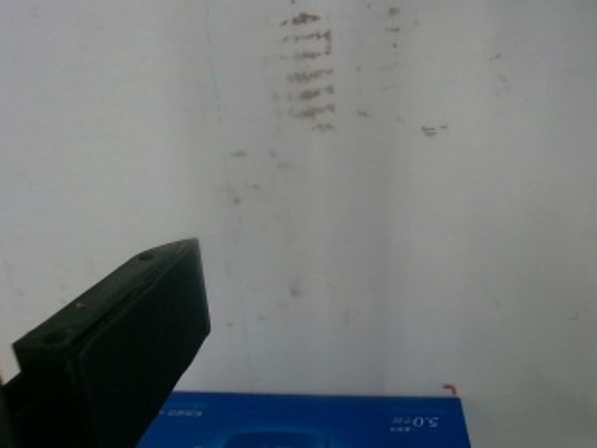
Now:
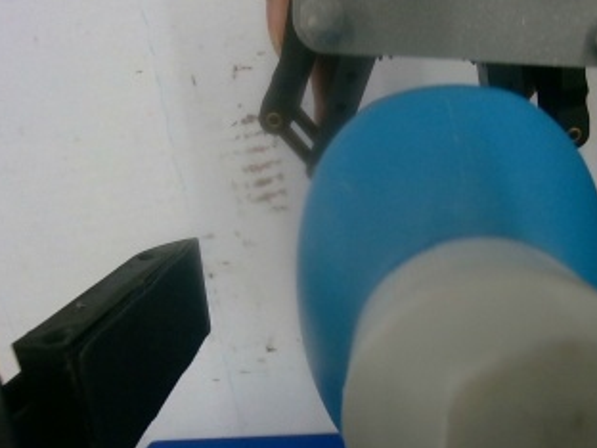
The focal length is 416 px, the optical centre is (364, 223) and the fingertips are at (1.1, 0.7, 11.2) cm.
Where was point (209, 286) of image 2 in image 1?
[233, 213]
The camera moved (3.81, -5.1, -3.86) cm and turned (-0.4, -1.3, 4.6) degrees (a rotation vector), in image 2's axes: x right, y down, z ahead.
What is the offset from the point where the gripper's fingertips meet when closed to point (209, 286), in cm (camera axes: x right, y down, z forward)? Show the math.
Match in image 1: (233, 213)
Lens distortion: small
Corrected for the turn = (233, 213) rotated by (0.4, 1.3, -4.6) degrees = (243, 220)
Parallax in y = 220 - 286 = -66 px
Pixels from centre = 220 - 223 = -3 px
Depth = (focal length * move down - pixels from centre * move ahead) / parallax = (416 * (-5.1) - (-3) * (-3.86)) / (-66) = (-2121.6 - 11.58) / (-66) = -2133.18 / (-66) = 32.3 cm
Right of the camera = (x - centre x) * depth / focal length = (209 - 364) * 32.3 / 416 = -12.0 cm
Down from the camera = (y - centre y) * depth / focal length = (286 - 223) * 32.3 / 416 = 4.9 cm
From the fingertips = (right, down, depth) - fingertips = (-12.0, 4.9, 32.3) - (1.1, 0.7, 11.2) = (-13.1, 4.2, 21.1) cm
If I closed now, would that point be between the fingertips? no
